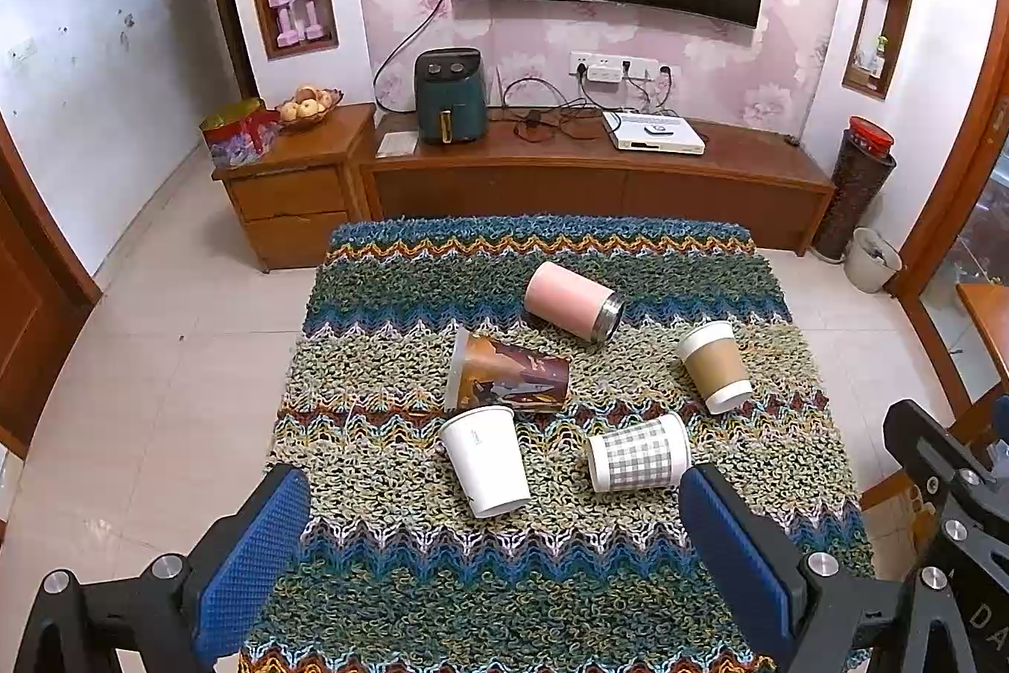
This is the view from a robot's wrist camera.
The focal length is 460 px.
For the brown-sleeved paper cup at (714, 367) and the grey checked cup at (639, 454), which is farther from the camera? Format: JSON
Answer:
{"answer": "brown-sleeved paper cup"}
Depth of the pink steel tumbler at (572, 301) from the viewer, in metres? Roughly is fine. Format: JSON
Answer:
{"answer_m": 0.50}
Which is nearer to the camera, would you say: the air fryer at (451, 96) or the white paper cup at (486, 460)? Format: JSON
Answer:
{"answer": "white paper cup"}
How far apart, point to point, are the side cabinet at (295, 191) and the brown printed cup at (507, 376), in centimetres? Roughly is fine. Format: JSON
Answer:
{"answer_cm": 121}
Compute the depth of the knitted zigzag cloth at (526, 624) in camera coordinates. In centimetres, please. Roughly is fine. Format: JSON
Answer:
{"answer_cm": 34}
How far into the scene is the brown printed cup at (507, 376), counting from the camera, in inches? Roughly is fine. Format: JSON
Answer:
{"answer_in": 17}
